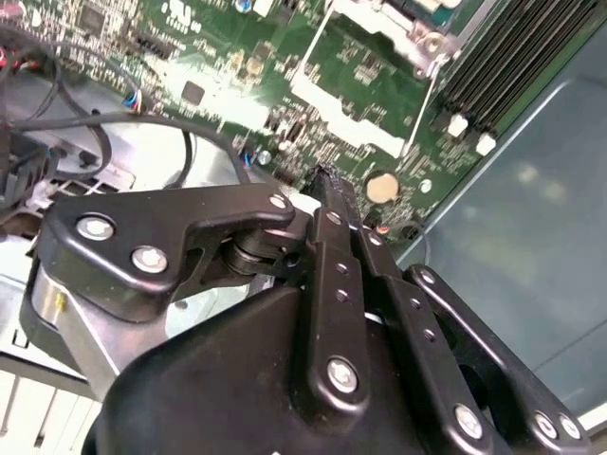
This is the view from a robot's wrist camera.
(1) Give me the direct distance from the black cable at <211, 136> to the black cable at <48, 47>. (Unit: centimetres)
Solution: 9.3 centimetres.
